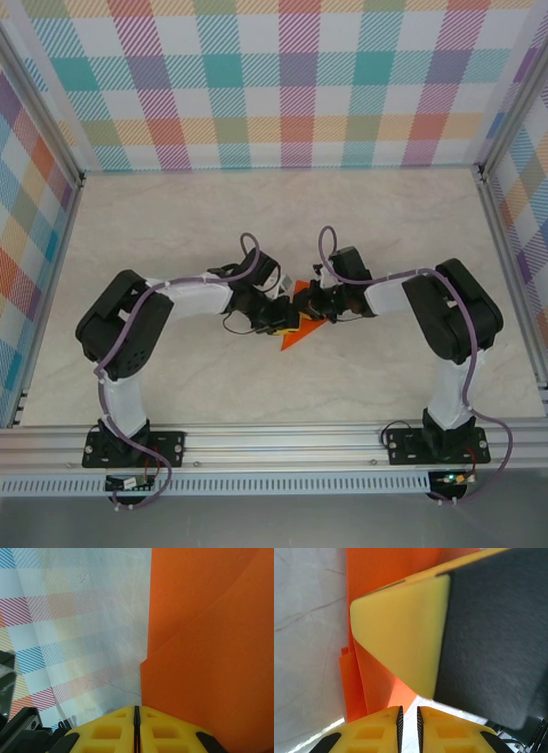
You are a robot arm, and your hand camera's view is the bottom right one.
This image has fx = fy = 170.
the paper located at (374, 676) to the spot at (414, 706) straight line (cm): 5
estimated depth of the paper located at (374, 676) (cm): 9
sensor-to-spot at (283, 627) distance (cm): 6
